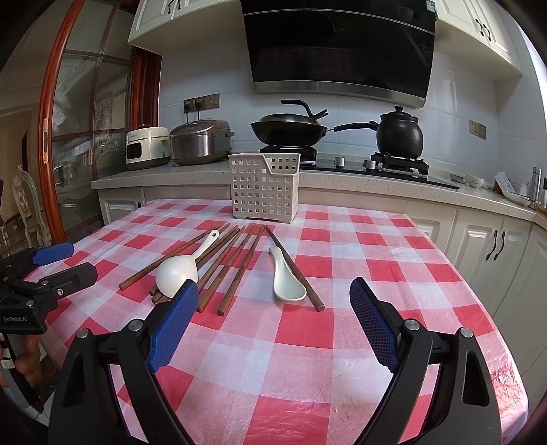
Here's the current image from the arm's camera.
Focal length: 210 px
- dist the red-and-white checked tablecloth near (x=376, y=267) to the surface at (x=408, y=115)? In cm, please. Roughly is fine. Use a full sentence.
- Going straight from the red-and-white checked tablecloth near (x=376, y=267) to the surface at (x=408, y=115) covers 70 cm.
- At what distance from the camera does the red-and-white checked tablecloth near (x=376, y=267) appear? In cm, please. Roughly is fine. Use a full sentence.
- The depth of the red-and-white checked tablecloth near (x=376, y=267) is 29 cm.
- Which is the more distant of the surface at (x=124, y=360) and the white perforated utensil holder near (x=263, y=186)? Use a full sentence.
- Of the surface at (x=124, y=360) and the white perforated utensil holder near (x=263, y=186), the one farther from the camera is the white perforated utensil holder near (x=263, y=186).
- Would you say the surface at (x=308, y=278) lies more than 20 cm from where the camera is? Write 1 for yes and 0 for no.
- 1
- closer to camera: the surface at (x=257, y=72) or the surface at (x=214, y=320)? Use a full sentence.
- Between the surface at (x=257, y=72) and the surface at (x=214, y=320), the lens is nearest to the surface at (x=214, y=320).
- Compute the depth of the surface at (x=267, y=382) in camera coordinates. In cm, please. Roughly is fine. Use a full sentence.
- The distance between the lens and the surface at (x=267, y=382) is 14 cm.
